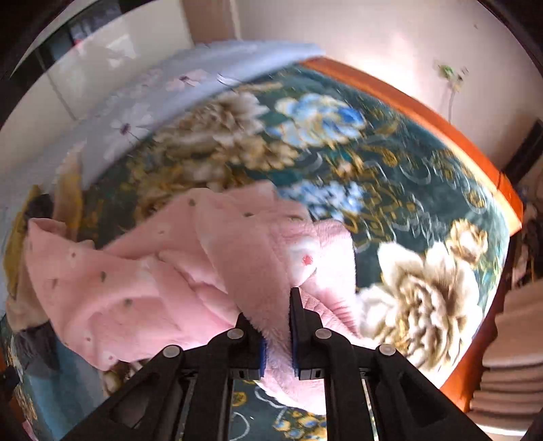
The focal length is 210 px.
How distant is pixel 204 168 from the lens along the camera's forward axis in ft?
1.24

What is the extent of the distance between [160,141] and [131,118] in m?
0.17

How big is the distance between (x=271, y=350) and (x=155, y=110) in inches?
24.40

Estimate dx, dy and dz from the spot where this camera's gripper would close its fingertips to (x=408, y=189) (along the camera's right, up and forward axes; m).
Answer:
(0.240, 0.114, 0.176)

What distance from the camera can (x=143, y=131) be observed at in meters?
0.41

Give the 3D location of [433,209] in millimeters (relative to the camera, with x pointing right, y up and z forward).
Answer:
(281, 42, 282)

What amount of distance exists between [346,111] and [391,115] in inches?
5.07

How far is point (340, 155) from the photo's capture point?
1.162 feet

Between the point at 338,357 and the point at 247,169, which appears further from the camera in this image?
the point at 247,169

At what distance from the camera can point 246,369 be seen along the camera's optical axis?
0.07m

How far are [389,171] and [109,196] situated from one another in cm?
61.5

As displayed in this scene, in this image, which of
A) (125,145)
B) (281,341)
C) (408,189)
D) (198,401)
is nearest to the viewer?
(198,401)

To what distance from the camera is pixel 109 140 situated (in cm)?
41.7

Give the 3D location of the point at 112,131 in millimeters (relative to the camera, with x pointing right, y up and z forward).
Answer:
(-491, 315, 441)

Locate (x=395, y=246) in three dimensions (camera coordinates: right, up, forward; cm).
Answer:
(17.8, -1.9, 26.3)

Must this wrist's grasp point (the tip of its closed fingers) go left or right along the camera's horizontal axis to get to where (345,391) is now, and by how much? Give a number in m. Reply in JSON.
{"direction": "right", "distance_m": 0.020}

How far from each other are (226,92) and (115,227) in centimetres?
48.2

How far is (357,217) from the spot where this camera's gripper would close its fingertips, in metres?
0.21

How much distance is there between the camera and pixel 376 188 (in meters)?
0.31

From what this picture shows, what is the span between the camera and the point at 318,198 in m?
0.32

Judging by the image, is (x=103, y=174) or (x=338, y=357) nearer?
(x=338, y=357)

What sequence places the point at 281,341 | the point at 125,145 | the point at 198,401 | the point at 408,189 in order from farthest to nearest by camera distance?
the point at 125,145 → the point at 408,189 → the point at 281,341 → the point at 198,401

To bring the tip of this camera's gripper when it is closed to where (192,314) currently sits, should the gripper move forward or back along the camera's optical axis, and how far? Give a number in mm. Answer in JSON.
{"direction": "forward", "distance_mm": 36}

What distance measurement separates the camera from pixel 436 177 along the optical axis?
0.31m

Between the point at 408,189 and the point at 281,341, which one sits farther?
the point at 408,189

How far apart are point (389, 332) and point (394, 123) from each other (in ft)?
1.50

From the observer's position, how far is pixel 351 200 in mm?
307
